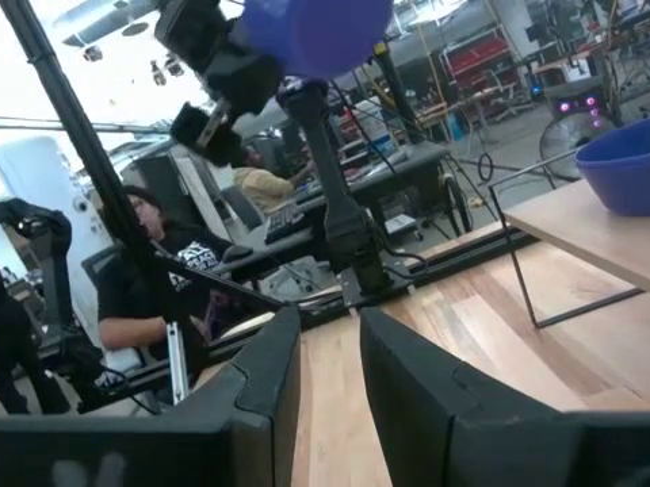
**Question:** Please identify which of point x=203, y=199 and point x=126, y=457 is nearest the camera.
**Answer:** Point x=126, y=457.

**Question:** I'm trying to figure out if the table seen at x=329, y=392 or point x=25, y=99 is closer to the camera. Which?
**Answer:** The table seen at x=329, y=392.

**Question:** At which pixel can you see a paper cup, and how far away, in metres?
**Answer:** Not in the image.

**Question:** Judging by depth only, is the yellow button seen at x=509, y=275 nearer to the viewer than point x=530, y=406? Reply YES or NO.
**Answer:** Yellow button not visible.

